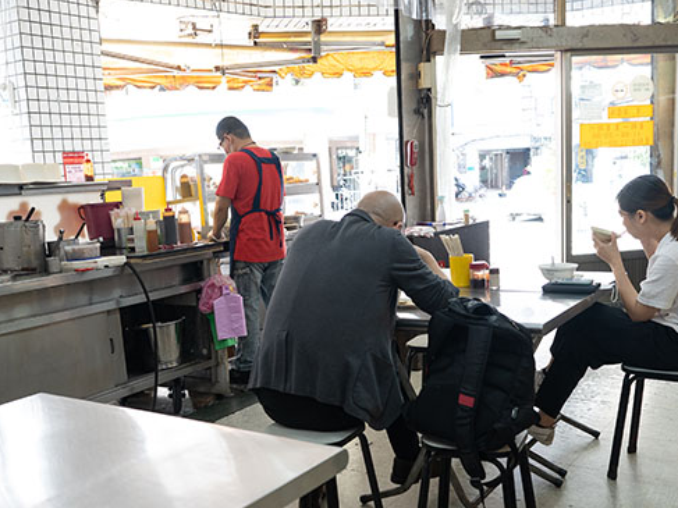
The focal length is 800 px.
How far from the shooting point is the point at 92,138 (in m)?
5.92

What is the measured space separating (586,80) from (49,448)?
22.0 ft

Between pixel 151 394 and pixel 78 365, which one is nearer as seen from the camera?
pixel 78 365

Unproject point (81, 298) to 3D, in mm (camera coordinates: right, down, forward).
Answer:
(-1364, 235, 4137)

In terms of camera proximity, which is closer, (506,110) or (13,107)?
(13,107)

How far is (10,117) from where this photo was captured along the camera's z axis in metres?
5.51

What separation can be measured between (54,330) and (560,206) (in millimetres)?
4990

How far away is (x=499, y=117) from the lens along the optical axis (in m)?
13.7

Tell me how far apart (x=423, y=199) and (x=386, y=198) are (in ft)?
13.8

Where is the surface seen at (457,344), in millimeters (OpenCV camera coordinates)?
(380, 293, 2587)

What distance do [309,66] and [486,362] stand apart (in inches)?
243

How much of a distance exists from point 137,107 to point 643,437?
8160 millimetres

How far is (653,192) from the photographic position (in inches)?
141

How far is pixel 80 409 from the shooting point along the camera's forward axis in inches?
78.4

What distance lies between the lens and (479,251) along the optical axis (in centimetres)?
579

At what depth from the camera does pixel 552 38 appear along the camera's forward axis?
285 inches

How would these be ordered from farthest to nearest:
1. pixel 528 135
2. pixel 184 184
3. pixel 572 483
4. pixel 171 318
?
1. pixel 528 135
2. pixel 184 184
3. pixel 171 318
4. pixel 572 483

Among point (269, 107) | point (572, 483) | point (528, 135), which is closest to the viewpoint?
point (572, 483)

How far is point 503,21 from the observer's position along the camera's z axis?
7.45 meters

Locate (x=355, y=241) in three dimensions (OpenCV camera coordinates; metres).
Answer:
(0.06, -0.04, 2.85)

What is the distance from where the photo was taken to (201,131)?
1106 cm

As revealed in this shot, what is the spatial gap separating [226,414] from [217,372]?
375 millimetres

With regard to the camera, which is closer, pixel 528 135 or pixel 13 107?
pixel 13 107
